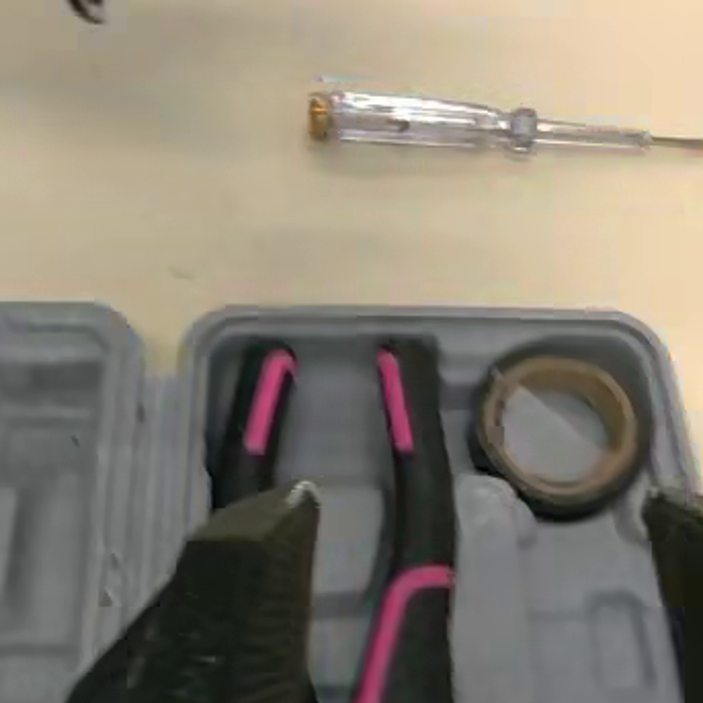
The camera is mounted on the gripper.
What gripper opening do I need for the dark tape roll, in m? ~0.043 metres
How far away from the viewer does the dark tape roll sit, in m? ~0.201 metres
